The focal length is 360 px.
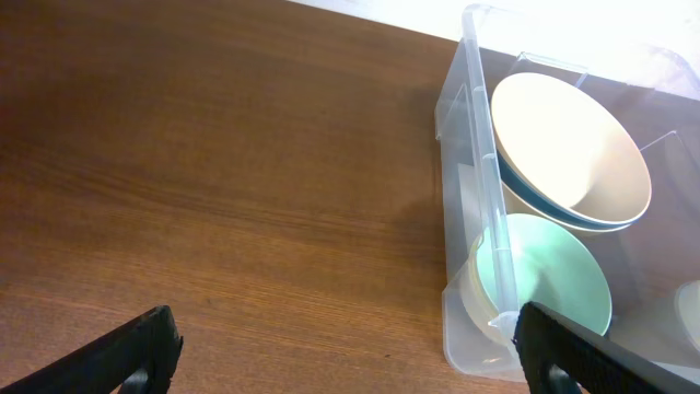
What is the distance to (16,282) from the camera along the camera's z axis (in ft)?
0.953

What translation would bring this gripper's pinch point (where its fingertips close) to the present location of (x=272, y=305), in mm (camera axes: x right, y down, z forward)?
(-69, 62, 221)

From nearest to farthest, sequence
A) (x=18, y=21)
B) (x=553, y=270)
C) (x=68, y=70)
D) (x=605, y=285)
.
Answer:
(x=605, y=285) < (x=553, y=270) < (x=68, y=70) < (x=18, y=21)

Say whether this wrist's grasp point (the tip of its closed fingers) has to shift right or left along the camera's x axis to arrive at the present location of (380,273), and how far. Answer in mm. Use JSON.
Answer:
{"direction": "right", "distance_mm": 30}

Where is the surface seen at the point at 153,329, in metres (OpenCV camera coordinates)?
(-0.047, 0.031, 0.084)

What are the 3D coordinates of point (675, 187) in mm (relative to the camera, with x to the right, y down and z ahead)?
(359, -12, 389)

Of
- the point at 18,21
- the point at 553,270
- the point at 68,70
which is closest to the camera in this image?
the point at 553,270

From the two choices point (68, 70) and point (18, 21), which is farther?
point (18, 21)

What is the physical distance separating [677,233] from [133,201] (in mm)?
571

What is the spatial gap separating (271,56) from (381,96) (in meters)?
0.166

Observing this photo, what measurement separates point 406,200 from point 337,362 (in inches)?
7.38

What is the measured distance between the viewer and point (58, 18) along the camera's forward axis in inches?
18.46

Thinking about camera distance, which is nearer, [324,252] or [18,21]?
[324,252]

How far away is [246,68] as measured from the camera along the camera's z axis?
47.9 cm

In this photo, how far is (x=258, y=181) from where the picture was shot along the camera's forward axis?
38.5cm

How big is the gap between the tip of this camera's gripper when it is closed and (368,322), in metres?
0.243

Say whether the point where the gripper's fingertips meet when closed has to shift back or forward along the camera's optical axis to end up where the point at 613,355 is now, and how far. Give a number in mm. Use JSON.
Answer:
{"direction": "back", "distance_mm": 31}

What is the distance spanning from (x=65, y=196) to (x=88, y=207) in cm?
2.6

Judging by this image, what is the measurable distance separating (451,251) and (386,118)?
200 mm

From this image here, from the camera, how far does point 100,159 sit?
365 mm

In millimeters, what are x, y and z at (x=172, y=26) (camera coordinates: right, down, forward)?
(-254, -243, 500)

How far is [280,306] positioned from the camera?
0.318m

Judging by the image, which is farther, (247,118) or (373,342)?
(247,118)

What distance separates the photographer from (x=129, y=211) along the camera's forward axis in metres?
0.341

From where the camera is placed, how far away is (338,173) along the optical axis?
1.345ft

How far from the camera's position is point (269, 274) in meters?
0.332

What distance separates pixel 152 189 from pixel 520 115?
1.425ft
